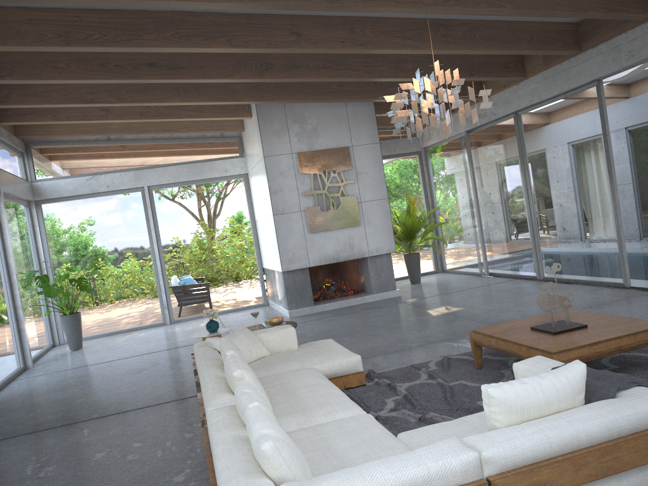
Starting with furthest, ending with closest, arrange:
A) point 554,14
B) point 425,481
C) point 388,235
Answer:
point 388,235, point 554,14, point 425,481

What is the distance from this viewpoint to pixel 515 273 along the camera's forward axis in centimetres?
978

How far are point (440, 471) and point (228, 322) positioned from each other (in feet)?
26.5

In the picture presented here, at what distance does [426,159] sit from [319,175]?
3.67 meters

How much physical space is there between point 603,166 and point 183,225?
7.36m

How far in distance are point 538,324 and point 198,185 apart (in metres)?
7.86

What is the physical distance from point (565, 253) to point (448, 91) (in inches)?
212

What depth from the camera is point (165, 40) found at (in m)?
5.94

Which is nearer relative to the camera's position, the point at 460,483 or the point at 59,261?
the point at 460,483

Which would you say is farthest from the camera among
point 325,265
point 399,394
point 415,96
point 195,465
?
point 325,265

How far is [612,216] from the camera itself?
7429mm

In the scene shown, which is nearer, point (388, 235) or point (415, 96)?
point (415, 96)

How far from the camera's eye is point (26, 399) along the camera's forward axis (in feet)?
20.9

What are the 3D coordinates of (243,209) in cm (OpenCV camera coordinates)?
(-160, -68, 1123)

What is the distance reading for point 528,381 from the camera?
2.39 m

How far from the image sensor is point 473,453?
2.09 metres

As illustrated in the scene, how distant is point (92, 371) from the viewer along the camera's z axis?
7366 mm

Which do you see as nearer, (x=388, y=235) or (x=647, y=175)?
(x=388, y=235)

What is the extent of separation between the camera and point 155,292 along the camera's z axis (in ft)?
35.4

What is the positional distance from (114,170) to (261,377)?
7431mm

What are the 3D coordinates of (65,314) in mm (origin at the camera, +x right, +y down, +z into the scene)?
(-4289, 1181, 9312)

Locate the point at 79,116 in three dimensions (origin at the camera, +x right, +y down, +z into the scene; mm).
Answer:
(-3882, -2004, 8908)

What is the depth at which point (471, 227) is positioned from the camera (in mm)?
10818
